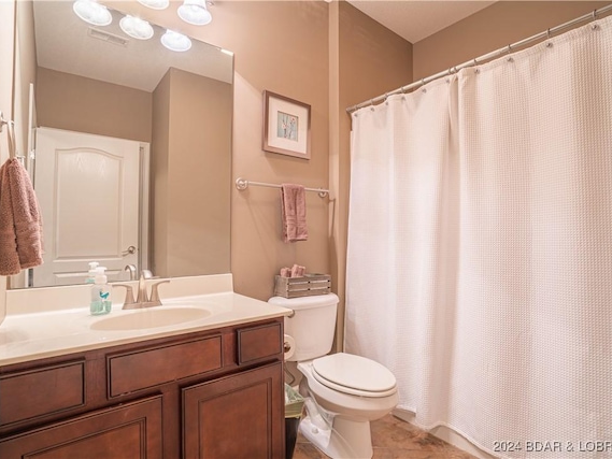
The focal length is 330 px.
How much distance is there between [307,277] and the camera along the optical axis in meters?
1.88

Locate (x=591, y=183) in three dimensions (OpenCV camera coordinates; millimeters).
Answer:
(1110, -180, 1287)

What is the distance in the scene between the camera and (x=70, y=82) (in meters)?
1.33

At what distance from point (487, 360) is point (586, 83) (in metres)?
1.24

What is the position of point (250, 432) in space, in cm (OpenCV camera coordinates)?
(-20, 74, 119)

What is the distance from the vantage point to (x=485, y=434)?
5.06ft

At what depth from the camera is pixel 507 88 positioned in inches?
60.0

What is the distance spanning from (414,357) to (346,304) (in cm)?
53

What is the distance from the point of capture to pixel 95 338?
0.93m

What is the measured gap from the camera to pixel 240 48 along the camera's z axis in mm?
1809

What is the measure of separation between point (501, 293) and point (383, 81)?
5.62 feet

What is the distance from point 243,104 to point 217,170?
415 mm

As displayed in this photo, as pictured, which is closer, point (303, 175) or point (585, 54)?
point (585, 54)

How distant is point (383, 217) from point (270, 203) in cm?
70

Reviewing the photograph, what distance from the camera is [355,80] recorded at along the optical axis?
2270 millimetres

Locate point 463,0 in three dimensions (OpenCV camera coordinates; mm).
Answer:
(1039, -1517, 2177)

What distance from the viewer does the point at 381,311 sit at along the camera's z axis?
2006 millimetres

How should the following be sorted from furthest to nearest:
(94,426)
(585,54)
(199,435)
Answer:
(585,54) > (199,435) > (94,426)

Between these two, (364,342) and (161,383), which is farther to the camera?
(364,342)

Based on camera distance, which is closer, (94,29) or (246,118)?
(94,29)

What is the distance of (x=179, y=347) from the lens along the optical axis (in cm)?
104

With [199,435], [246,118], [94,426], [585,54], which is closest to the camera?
[94,426]

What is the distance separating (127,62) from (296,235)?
3.83ft
